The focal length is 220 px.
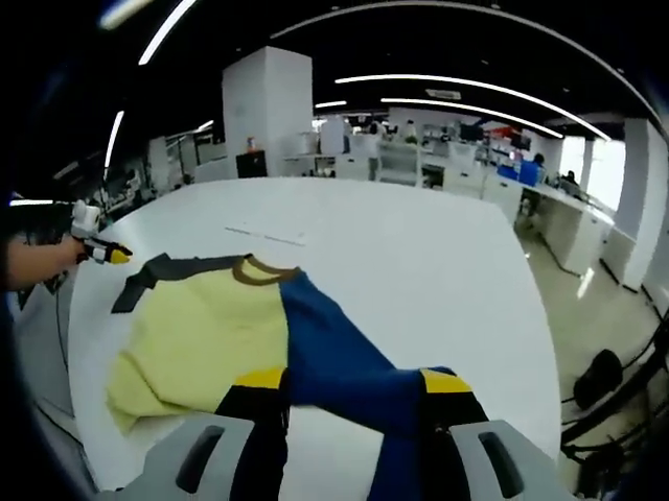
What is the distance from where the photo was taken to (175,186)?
13.656ft

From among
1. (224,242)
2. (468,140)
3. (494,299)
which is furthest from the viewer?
(468,140)

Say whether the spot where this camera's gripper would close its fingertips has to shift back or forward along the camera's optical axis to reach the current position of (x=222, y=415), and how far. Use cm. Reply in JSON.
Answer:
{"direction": "back", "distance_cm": 7.1}

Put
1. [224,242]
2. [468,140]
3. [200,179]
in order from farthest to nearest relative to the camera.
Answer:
[468,140] > [200,179] > [224,242]

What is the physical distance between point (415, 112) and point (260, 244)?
6235 mm

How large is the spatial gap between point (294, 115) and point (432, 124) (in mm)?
3943

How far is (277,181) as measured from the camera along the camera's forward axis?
1.00m

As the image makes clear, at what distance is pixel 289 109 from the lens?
254.4 cm

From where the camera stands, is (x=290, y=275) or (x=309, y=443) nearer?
(x=309, y=443)

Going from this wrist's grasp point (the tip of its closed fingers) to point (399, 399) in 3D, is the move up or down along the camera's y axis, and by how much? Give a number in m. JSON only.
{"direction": "down", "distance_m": 0.053}

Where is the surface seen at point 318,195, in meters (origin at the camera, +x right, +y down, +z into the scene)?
(-0.089, -0.242, 0.723)

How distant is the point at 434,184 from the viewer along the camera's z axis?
7.000 feet

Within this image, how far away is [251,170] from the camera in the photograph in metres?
2.52

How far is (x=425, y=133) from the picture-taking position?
482.0 centimetres

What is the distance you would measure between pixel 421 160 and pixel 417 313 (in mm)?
2075

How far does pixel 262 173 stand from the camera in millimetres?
2634

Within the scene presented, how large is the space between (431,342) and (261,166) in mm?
3000

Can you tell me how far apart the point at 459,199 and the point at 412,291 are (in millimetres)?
572

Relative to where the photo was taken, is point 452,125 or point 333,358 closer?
point 333,358

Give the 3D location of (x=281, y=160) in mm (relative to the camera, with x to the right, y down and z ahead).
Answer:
(-879, -1492, 2759)

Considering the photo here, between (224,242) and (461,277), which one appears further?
(224,242)

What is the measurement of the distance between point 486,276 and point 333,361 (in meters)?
0.29

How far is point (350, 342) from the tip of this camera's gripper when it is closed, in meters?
0.11

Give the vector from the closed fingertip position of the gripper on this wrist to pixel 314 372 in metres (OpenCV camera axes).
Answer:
(-0.040, 0.044, 0.064)

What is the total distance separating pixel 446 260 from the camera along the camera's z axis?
1.210 ft

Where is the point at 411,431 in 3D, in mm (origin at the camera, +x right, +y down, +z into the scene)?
(54, 135, 139)

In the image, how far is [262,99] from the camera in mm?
2218
